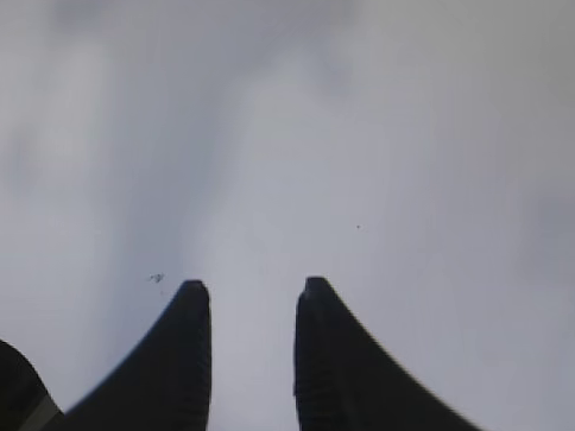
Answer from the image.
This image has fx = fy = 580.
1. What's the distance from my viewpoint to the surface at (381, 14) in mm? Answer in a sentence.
The camera sees the surface at (381, 14) at a depth of 344 mm.
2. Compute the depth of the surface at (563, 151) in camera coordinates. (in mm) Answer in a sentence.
Looking through the camera, the surface at (563, 151) is about 368 mm away.
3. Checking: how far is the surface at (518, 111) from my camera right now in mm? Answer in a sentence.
Seen from the camera, the surface at (518, 111) lies at a depth of 362 mm.
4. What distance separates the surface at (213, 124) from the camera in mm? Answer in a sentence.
The estimated depth of the surface at (213, 124) from the camera is 338 mm.
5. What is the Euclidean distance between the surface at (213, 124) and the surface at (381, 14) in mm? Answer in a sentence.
The Euclidean distance from the surface at (213, 124) to the surface at (381, 14) measures 120 mm.
